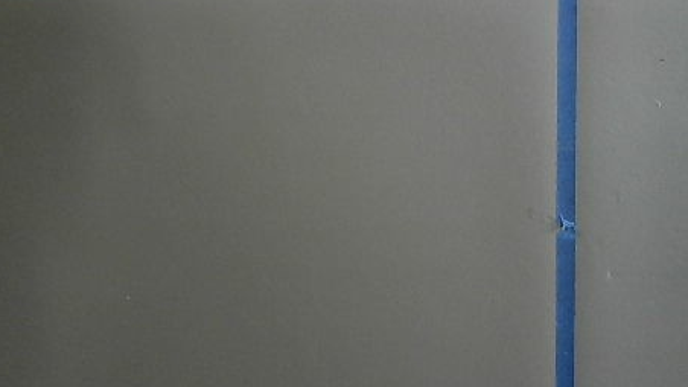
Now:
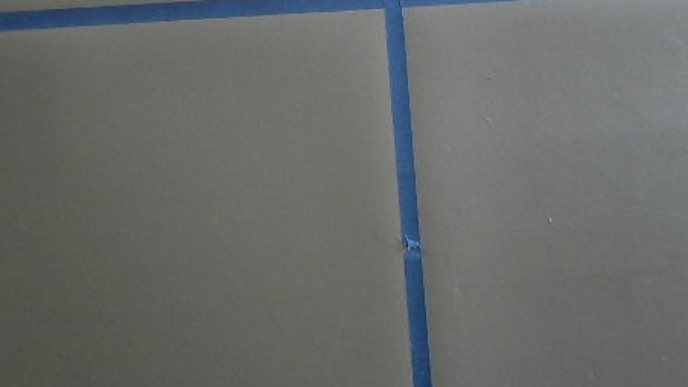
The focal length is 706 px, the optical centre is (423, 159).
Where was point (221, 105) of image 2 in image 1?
[386, 70]
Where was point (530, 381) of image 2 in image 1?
[676, 374]
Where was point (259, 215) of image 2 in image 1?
[416, 182]
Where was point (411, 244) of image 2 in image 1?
[566, 224]
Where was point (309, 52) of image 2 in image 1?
[478, 21]
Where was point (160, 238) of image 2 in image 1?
[319, 196]
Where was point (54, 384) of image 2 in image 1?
[212, 326]
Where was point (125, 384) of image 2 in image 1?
[278, 333]
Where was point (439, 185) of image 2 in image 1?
[599, 166]
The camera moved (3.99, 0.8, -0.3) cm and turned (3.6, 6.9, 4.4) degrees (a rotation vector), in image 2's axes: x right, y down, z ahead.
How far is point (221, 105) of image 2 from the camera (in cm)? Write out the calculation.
Match in image 1: (386, 70)
Lens distortion: small
With the camera's turn undone = (386, 70) rotated by (-3.6, -6.9, -4.4) degrees = (295, 120)
Parallax in x = 295 - 221 = 74 px
Pixels from centre = 295 - 423 = -128 px
Depth = (focal length * move right - pixels from centre * move ahead) / parallax = (706 * 3.99 - (-128) * (-0.3)) / 74 = (2816.94 - 38.4) / 74 = 2778.54 / 74 = 37.5 cm
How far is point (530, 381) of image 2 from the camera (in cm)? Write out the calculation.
Match in image 1: (676, 374)
Lens distortion: small
With the camera's turn undone = (676, 374) rotated by (-3.6, -6.9, -4.4) degrees = (605, 398)
Parallax in x = 605 - 530 = 75 px
Pixels from centre = 605 - 423 = 182 px
Depth = (focal length * move right - pixels from centre * move ahead) / parallax = (706 * 3.99 - 182 * (-0.3)) / 75 = (2816.94 - (-54.6)) / 75 = 2871.54 / 75 = 38.3 cm
